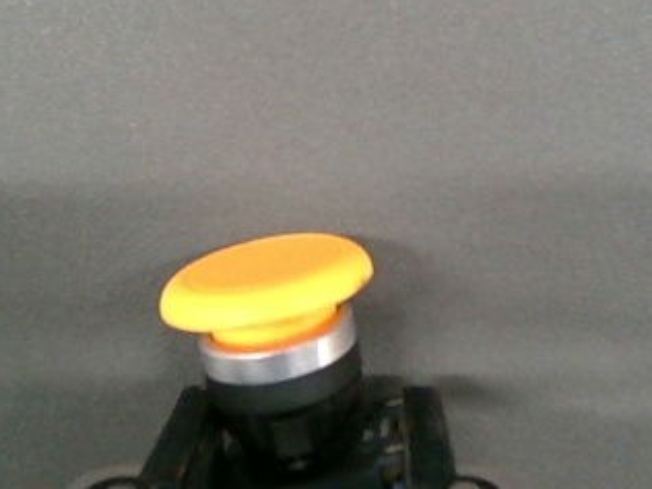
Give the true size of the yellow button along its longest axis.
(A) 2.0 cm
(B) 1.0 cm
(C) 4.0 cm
C
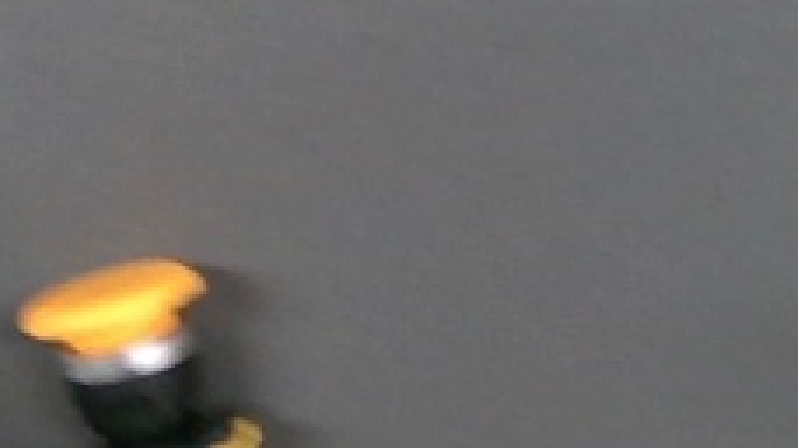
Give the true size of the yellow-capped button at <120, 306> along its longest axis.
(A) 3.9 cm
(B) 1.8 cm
A
